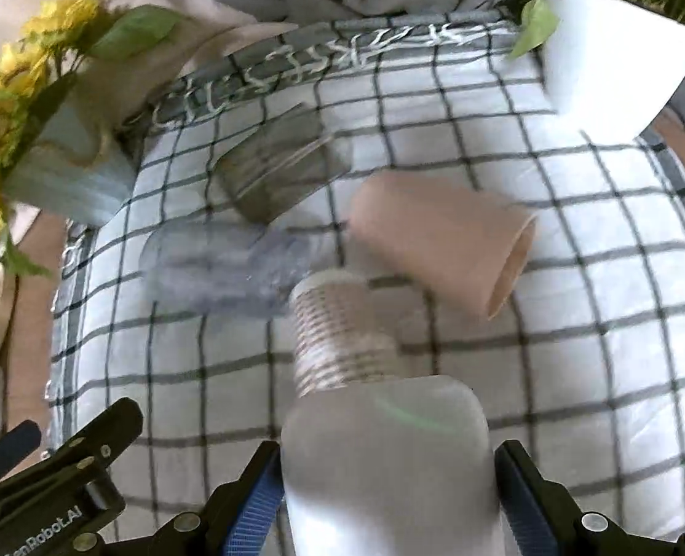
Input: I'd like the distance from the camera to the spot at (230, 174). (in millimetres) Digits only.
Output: 292
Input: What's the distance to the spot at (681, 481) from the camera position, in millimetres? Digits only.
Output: 151
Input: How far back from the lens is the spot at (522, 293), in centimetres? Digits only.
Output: 24.1
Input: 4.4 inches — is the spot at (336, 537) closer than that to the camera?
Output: Yes.
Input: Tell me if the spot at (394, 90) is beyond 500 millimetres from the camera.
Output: No.
